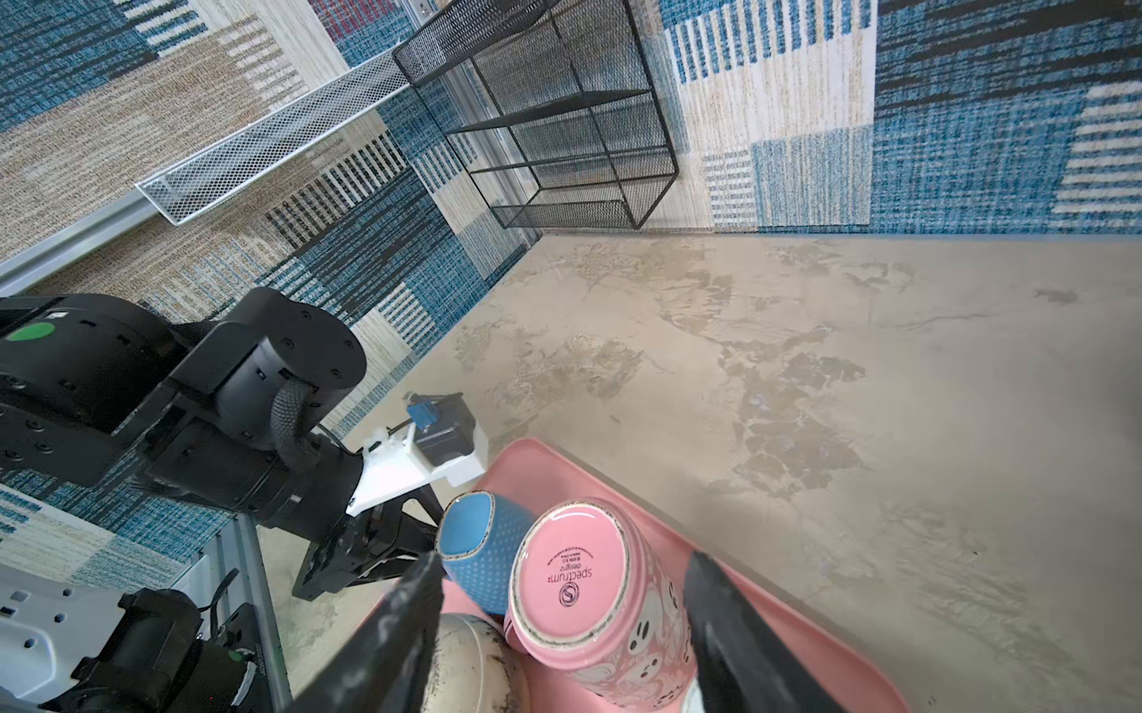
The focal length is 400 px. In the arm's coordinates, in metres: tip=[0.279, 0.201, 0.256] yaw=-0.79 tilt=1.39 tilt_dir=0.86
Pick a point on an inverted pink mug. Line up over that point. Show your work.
Inverted pink mug: pixel (581, 593)
Going straight down, the gripper lands: below the picture
Offset right in the picture ~ -0.046 m
Offset up in the picture ~ 0.053 m
Picture right, in the arm's axes = (cos(yaw), sin(yaw)) = (cos(-0.79), sin(-0.79)) = (0.704, -0.710)
Picture up, in the arm's axes = (-sin(yaw), cos(yaw)) = (0.710, 0.704)
Move = offset right * picture right + offset up * picture up = -0.046 * (0.704, -0.710) + 0.053 * (0.710, 0.704) = (0.005, 0.070) m
Goal = tip + move = (0.279, 0.201) + (0.005, 0.070) = (0.284, 0.271) m
Distance to move = sqrt(0.005**2 + 0.070**2) = 0.070 m
Lined up before moving (within 0.02 m)? 0.070 >= 0.02, so no
